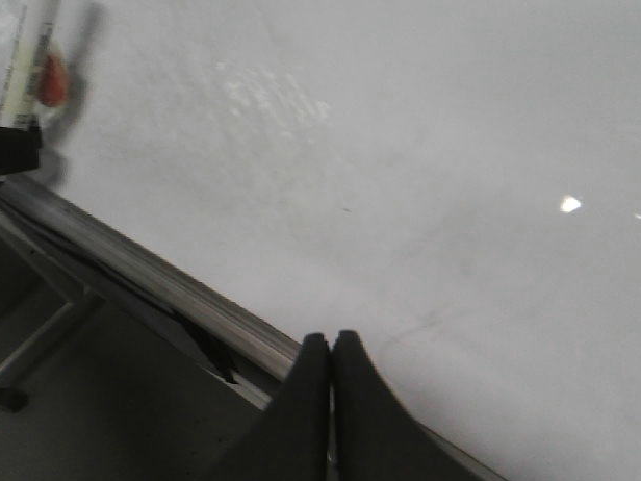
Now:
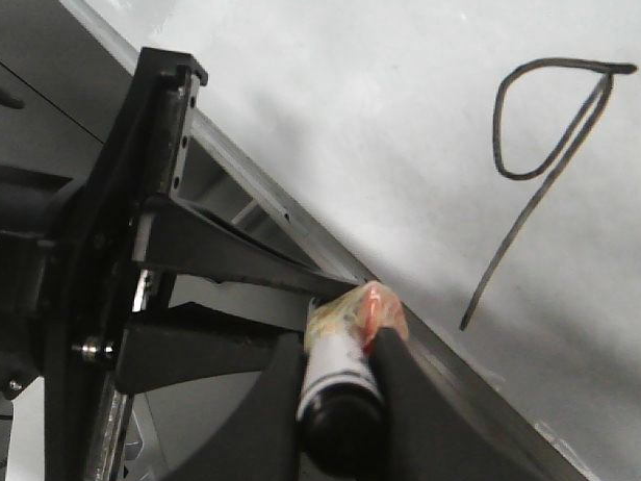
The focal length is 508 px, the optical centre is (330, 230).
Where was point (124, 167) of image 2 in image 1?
moved
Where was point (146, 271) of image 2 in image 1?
out of view
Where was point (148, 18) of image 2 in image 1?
out of view
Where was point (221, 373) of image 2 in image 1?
moved
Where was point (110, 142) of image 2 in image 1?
moved
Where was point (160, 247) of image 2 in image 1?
moved
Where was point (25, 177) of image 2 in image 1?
moved
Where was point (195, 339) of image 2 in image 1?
moved
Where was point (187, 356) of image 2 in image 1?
out of view
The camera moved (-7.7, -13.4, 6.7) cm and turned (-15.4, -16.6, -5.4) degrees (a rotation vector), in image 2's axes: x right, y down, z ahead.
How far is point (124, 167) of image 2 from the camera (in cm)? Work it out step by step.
Same point in image 1: it moved, so can't triangulate
Depth by eye ≈ 17.5 cm
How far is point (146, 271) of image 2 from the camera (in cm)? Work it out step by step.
Same point in image 1: out of view, so can't triangulate
Depth by eye ≈ 16.8 cm
